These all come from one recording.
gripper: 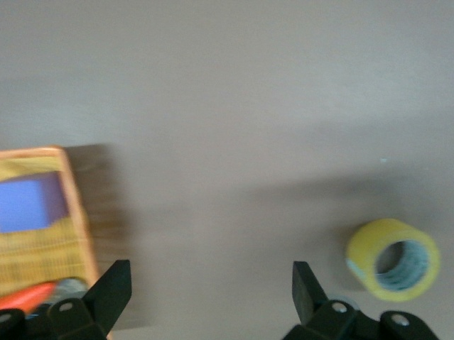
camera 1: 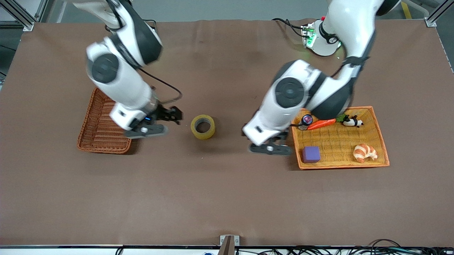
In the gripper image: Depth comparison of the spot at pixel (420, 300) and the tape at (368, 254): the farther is the spot at pixel (420, 300).
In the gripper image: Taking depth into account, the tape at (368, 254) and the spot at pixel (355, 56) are 274 millimetres apart.
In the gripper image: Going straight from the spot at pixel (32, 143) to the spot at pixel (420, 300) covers 635 millimetres.
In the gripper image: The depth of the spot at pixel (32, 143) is 378 millimetres.
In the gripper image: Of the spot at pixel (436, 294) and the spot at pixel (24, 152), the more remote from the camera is the spot at pixel (436, 294).
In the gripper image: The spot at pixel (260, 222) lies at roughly 408 millimetres from the camera.
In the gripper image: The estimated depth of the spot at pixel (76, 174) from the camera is 385 millimetres.
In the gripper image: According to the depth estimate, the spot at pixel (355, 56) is 382 millimetres from the camera.
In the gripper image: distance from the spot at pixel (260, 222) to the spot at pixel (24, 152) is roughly 313 millimetres
